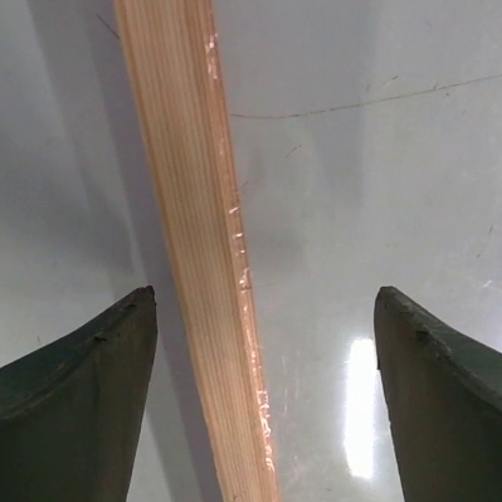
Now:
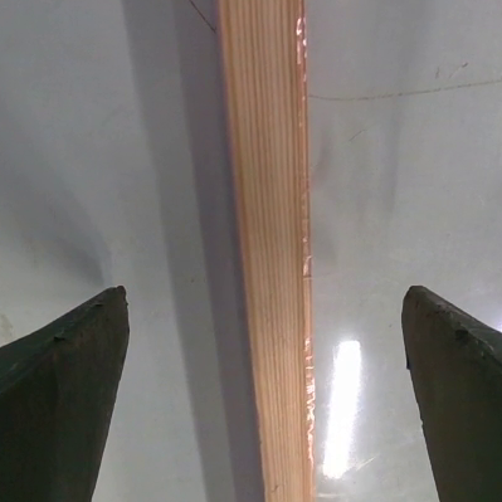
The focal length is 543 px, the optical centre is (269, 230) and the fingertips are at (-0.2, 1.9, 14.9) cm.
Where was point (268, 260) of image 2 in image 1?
[198, 276]
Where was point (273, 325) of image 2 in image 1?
[211, 339]
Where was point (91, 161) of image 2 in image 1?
[27, 191]
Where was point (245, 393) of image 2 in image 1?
[196, 407]
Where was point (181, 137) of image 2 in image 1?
[110, 162]
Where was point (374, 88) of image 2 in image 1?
[305, 105]
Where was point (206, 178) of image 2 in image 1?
[138, 200]
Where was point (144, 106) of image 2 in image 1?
[71, 134]
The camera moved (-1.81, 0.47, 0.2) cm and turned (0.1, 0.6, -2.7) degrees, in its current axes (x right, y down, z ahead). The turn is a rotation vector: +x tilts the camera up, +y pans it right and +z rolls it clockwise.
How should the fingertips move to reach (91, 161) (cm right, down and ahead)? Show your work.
Same point in image 1: (27, 191)
Lens distortion: small
Corrected for the turn = (27, 191) rotated by (-0.1, -0.6, 2.7) degrees = (22, 180)
Shift in x = 22 − 91 = -69 px
Pixels from centre = 22 − 269 = -247 px
Depth = (focal length × move right − pixels from centre × move ahead) ÷ shift = (543 × (-1.81) − (-247) × 0.2) ÷ (-69) = (-982.83 − (-49.4)) ÷ (-69) = -933.43 ÷ (-69) = 13.5 cm
Right of the camera = (x − centre x) × depth ÷ focal length = (91 − 269) × 13.5 ÷ 543 = -4.4 cm
Down from the camera = (y − centre y) × depth ÷ focal length = (161 − 230) × 13.5 ÷ 543 = -1.7 cm
Offset = (right, down, depth) − fingertips = (-4.4, -1.7, 13.5) − (-0.2, 1.9, 14.9) = (-4.2, -3.6, -1.4) cm
Between the fingers? no
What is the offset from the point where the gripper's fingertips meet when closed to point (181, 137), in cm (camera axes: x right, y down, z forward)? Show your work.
Same point in image 1: (110, 162)
Lens distortion: small
Corrected for the turn = (110, 162) rotated by (-0.1, -0.6, 2.7) degrees = (107, 155)
Shift in x = 107 − 181 = -74 px
Pixels from centre = 107 − 269 = -162 px
Depth = (focal length × move right − pixels from centre × move ahead) ÷ shift = (543 × (-1.81) − (-162) × 0.2) ÷ (-74) = (-982.83 − (-32.4)) ÷ (-74) = -950.43 ÷ (-74) = 12.8 cm
Right of the camera = (x − centre x) × depth ÷ focal length = (181 − 269) × 12.8 ÷ 543 = -2.1 cm
Down from the camera = (y − centre y) × depth ÷ focal length = (137 − 230) × 12.8 ÷ 543 = -2.2 cm
Offset = (right, down, depth) − fingertips = (-2.1, -2.2, 12.8) − (-0.2, 1.9, 14.9) = (-1.9, -4.1, -2.1) cm
Between the fingers? no
